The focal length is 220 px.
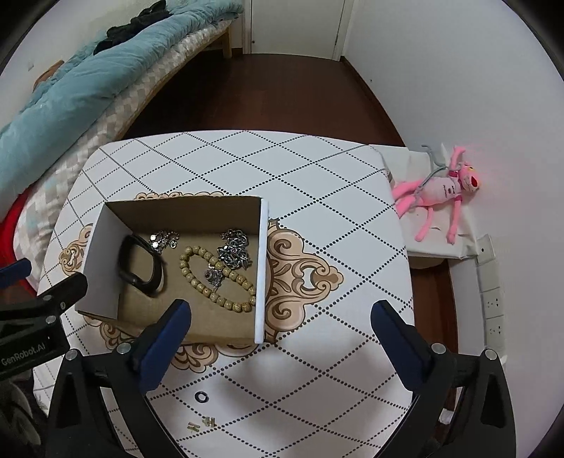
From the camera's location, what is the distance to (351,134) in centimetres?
101.1

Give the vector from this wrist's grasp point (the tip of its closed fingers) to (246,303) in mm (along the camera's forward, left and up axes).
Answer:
(78, 35, -26)

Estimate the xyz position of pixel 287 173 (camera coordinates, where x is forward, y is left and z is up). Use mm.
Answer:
(284, -9, 89)

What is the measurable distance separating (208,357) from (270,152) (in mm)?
276

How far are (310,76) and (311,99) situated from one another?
0.396m

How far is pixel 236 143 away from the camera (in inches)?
11.95

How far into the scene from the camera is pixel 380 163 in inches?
12.18

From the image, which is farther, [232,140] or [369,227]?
[232,140]

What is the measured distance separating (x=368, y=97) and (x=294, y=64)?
0.707 metres

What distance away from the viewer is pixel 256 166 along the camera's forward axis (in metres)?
0.286

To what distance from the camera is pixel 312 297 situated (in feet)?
0.720

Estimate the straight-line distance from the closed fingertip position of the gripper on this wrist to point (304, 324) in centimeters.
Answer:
9.6

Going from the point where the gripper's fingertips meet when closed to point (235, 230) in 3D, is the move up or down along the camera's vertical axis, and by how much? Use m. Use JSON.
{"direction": "up", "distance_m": 0.046}

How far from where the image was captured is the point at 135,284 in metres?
0.179

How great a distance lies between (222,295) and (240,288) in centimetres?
2.0

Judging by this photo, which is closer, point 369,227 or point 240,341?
point 240,341

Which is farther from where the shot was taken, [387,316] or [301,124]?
[301,124]

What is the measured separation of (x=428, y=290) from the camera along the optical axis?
0.674 m

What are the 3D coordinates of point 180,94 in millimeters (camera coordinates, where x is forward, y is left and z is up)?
(1094, 663, 963)

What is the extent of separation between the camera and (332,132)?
99.9 cm

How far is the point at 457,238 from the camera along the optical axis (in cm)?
54.0

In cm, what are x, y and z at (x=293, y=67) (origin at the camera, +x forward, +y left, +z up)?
(134.9, -10.4, 139.1)

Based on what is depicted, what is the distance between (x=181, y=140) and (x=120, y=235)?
189 millimetres

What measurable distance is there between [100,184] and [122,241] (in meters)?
0.157

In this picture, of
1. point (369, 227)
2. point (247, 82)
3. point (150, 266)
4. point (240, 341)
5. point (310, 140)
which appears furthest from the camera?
point (247, 82)

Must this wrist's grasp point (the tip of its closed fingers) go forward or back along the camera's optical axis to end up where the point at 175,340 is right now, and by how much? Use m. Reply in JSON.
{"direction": "back", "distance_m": 0.046}

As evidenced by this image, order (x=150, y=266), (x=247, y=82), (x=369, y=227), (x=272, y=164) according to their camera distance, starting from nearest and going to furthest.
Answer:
(x=150, y=266) < (x=369, y=227) < (x=272, y=164) < (x=247, y=82)
